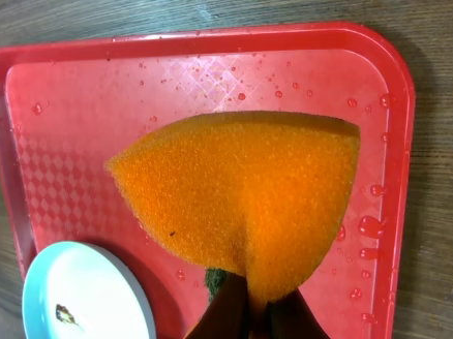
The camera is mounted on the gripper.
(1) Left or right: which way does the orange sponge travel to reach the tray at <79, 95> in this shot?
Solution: Left
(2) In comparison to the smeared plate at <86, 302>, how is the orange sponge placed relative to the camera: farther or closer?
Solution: Closer
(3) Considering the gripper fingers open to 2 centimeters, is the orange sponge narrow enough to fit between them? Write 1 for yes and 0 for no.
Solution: 0
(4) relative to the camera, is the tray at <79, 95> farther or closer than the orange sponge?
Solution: Farther
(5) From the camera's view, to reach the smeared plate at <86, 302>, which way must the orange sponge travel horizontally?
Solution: Left
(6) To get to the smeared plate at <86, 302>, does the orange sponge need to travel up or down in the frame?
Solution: Down
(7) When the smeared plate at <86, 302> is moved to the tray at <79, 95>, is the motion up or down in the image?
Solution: Up
